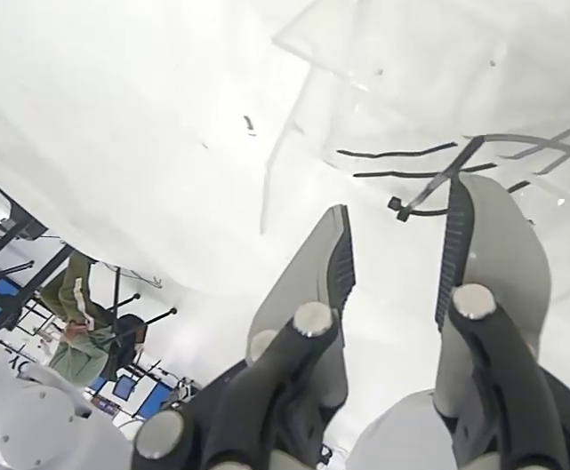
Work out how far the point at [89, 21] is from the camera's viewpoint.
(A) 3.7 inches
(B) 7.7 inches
B
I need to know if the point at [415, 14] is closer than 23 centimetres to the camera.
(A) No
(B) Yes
B
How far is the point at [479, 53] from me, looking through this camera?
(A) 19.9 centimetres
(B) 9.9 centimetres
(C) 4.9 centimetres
B
